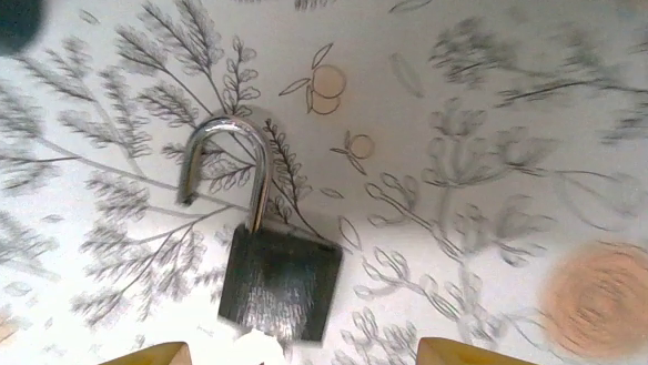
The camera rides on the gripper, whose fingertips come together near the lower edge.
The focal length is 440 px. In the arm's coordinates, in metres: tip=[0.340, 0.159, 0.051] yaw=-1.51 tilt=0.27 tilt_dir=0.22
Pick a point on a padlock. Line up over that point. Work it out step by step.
Padlock: at (279, 284)
Where the gripper would land: (308, 303)
Offset right in the picture ≈ -0.008 m
Offset up in the picture ≈ 0.005 m
Picture right, in the arm's axes = (cos(yaw), sin(yaw)) = (cos(-1.51), sin(-1.51)) = (0.061, -0.998)
Picture up, in the arm's axes = (-sin(yaw), cos(yaw)) = (0.998, 0.061)
Move = offset right * picture right + offset up * picture up = -0.008 * (0.061, -0.998) + 0.005 * (0.998, 0.061) = (0.005, 0.008) m
Goal = tip + move = (0.340, 0.159) + (0.005, 0.008) = (0.345, 0.167) m
Distance to move = sqrt(0.005^2 + 0.008^2) = 0.009 m
Lined up to begin with (within 0.02 m)? 0.009 < 0.02, so yes
